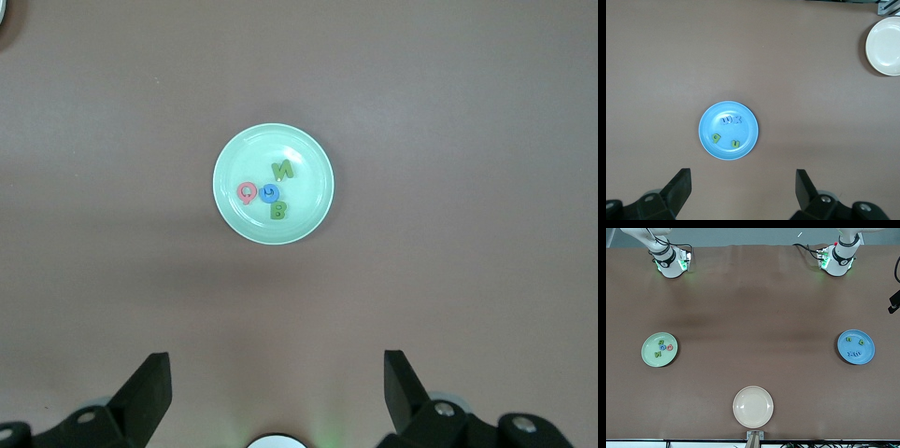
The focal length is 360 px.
need distance the surface at <81, 375> to the surface at <211, 309>
[A] 131 cm [B] 29 cm [C] 62 cm
[B]
Please tell me the depth of the surface at <74, 346> as seen from the camera.
[A] 141 cm [B] 68 cm [C] 612 cm [D] 294 cm
[B]
is the surface at <81, 375> nearer to camera compared to the surface at <557, 131>
[A] Yes [B] No
[B]
From this vantage point, how far off is the mint green plate near <308, 200>?
[A] 234 cm [B] 62 cm [C] 120 cm [D] 32 cm
[B]
